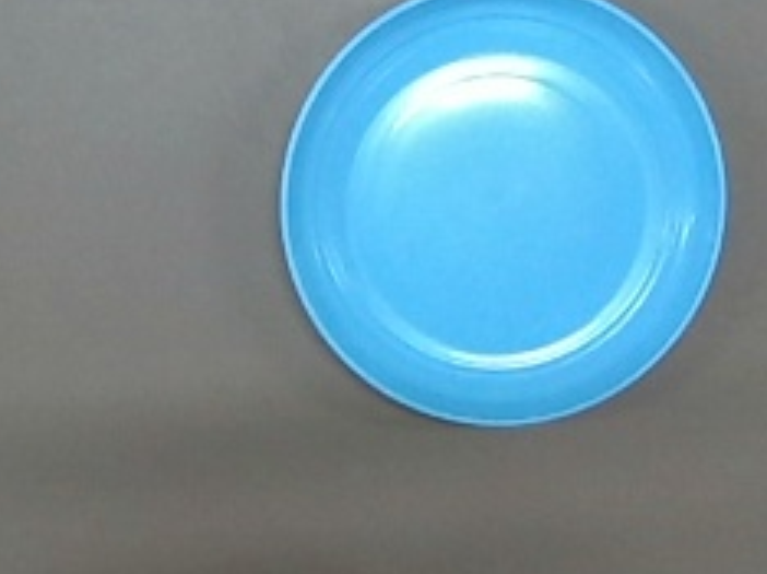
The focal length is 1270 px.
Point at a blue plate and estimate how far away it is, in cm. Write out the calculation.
Pixel: (503, 188)
Endpoints: (344, 361), (660, 46)
Size in pixels = √((660 - 344)² + (361 - 46)²) = 446 px
Physical size ≈ 19.6 cm
Distance from the camera = focal length · physical size / size in pixels = 1270 · 19.6 / 446 = 55.8 cm
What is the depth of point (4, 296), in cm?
58.0
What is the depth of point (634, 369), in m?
0.574
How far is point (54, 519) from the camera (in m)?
0.593
